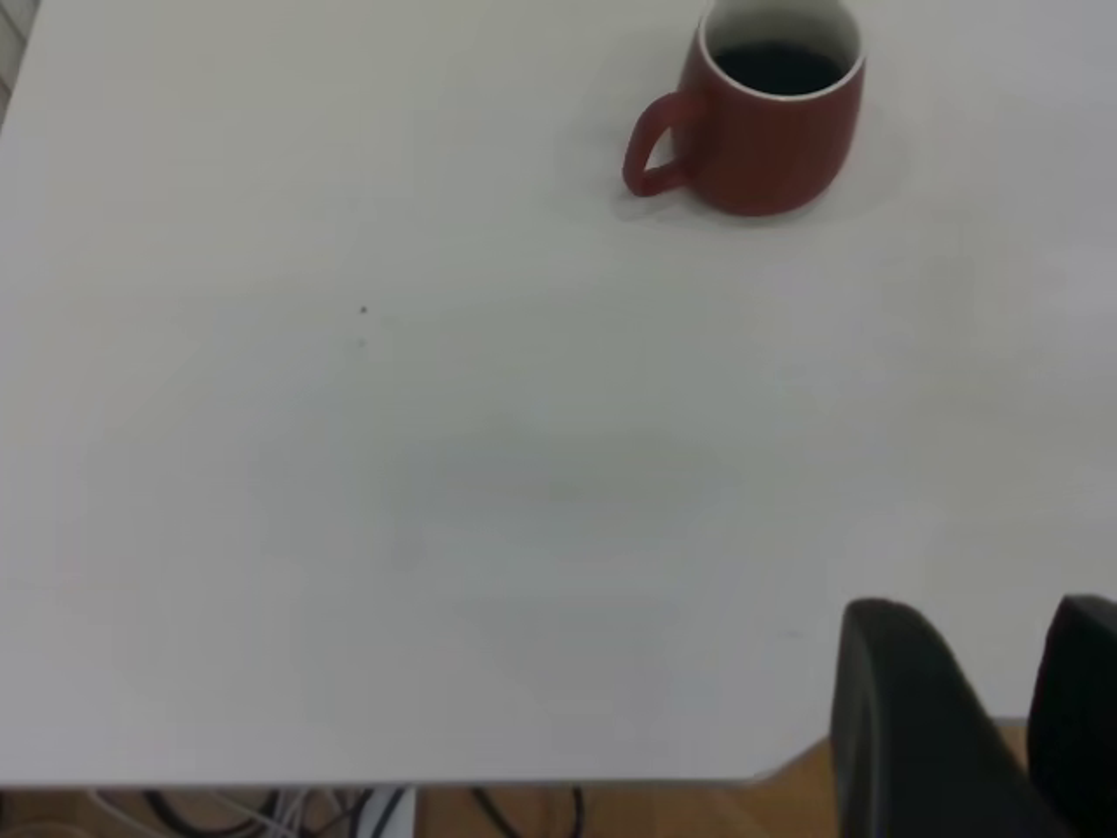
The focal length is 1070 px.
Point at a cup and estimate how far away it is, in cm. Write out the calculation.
Location: (777, 131)
Edge pixels: (678, 86), (856, 122)
Apparent size = sqrt((856 - 678)^2 + (122 - 86)^2) = 182 px
Physical size: about 8.9 cm
Depth = focal length * physical size / apparent size = 1070 * 8.9 / 182 = 52.3 cm
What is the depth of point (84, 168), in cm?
59.5
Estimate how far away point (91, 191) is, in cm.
58.8
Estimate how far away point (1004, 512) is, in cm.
49.8
